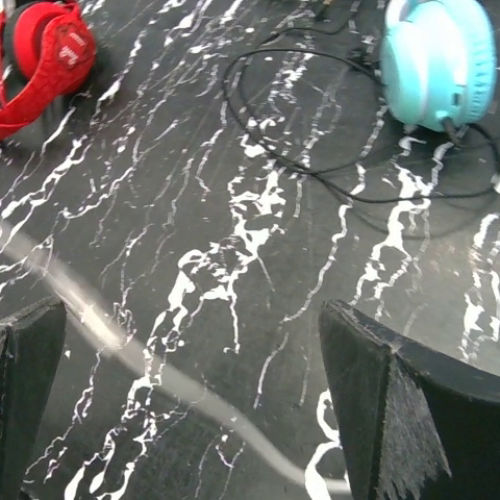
**Is the red headphones at (48, 42) leftwards compared to the claw?**
Yes.

**Along the approach vector, what's the offset from the TCP to the red headphones at (48, 42)?**
14 inches.

